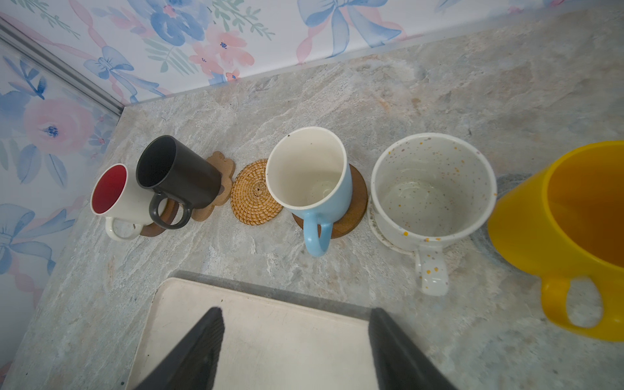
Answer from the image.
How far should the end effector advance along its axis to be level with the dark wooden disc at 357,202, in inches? roughly 7.5 inches
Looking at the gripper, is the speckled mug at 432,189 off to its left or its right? right
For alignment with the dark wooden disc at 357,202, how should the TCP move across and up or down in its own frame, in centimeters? right 8.6 centimeters, then down 5.0 centimeters
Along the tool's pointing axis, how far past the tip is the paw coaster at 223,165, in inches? roughly 12.7 inches
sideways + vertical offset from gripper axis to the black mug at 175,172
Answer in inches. left 6.4 inches, then down 1.0 inches
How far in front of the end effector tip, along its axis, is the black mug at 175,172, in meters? roughly 0.228 meters
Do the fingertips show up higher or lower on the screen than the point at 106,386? higher
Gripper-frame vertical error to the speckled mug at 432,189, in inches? down 0.9 inches
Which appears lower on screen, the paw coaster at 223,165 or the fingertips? the fingertips
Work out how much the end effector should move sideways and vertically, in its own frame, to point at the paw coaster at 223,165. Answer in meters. left 0.127 meters, then down 0.049 meters
